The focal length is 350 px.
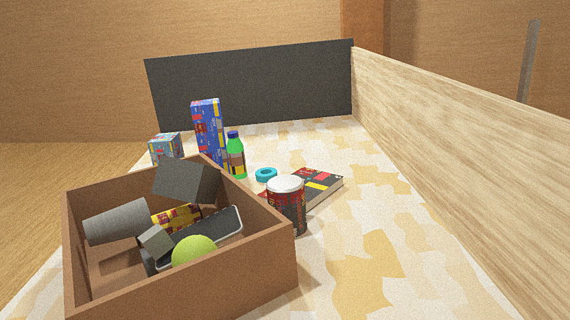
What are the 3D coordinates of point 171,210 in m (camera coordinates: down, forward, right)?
(0.104, 0.724, -0.234)

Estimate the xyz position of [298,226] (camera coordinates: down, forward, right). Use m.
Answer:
(0.128, 0.677, 0.026)

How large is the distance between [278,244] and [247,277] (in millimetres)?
64

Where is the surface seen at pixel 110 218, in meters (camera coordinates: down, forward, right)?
(0.102, 0.613, -0.305)

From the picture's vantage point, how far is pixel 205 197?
677mm

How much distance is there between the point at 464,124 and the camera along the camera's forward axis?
577 millimetres

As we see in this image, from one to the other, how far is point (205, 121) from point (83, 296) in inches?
21.36

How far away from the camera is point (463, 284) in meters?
0.541

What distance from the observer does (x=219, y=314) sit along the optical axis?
19.57 inches

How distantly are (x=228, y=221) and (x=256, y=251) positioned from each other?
101 mm

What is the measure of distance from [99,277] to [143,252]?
11.3 cm

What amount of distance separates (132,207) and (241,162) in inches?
14.43

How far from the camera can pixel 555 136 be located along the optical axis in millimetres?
389

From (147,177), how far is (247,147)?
46.5cm

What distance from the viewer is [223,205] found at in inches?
30.21

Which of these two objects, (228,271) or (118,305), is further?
(228,271)

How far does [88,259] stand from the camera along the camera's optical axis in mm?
680

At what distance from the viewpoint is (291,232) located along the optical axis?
52.6cm

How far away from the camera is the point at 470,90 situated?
0.554 meters
